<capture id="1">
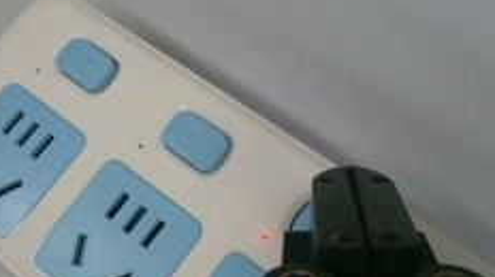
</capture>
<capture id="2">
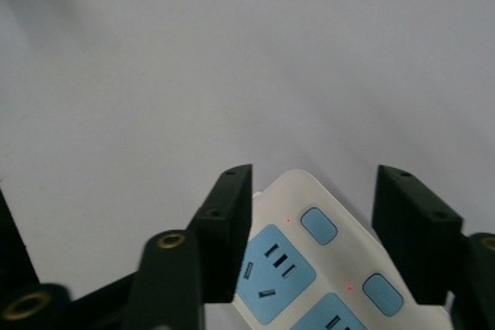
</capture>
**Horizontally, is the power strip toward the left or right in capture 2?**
right

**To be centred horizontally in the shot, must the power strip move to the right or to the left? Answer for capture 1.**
right

